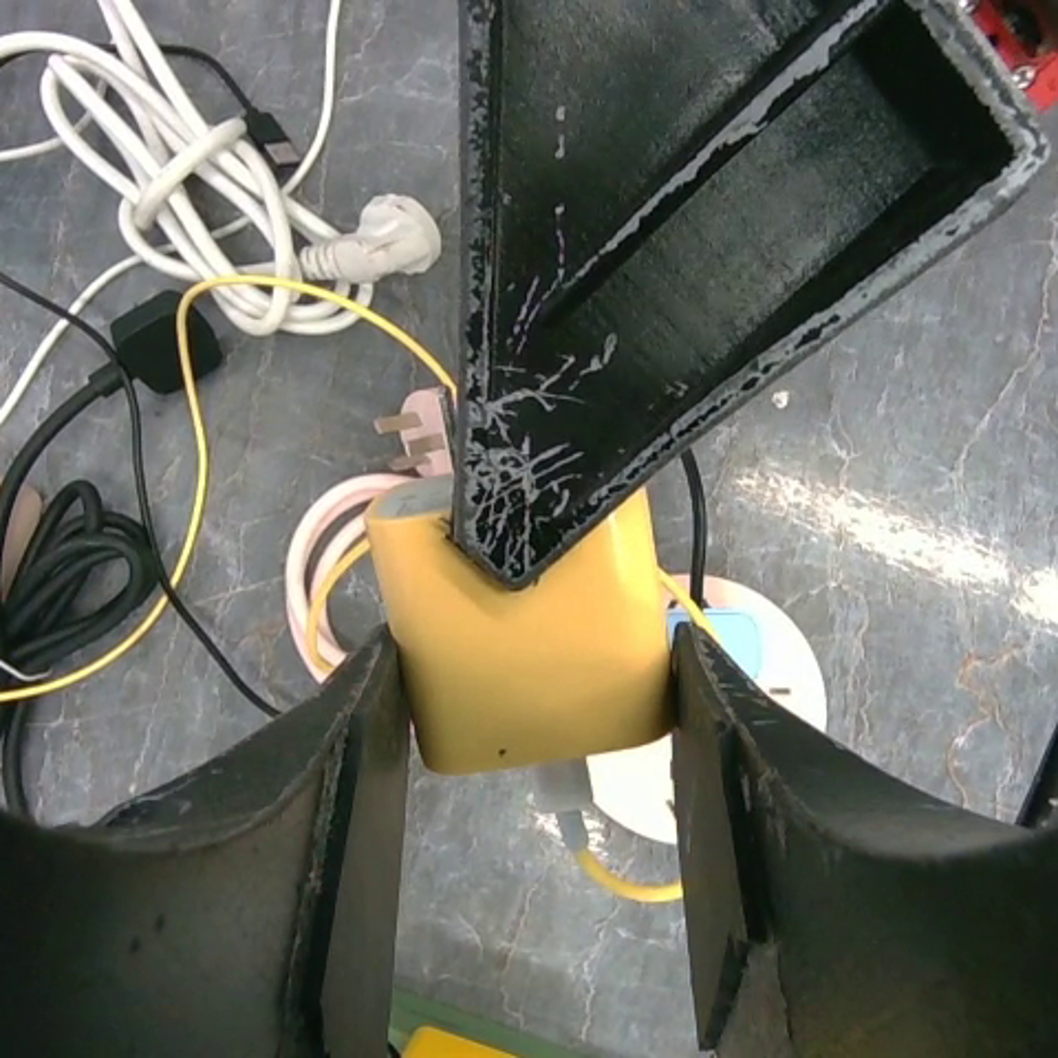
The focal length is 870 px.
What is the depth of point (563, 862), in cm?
34.9
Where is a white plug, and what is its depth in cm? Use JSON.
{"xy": [397, 241], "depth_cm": 34.4}
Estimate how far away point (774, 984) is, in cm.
8.4
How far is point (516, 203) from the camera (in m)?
0.099
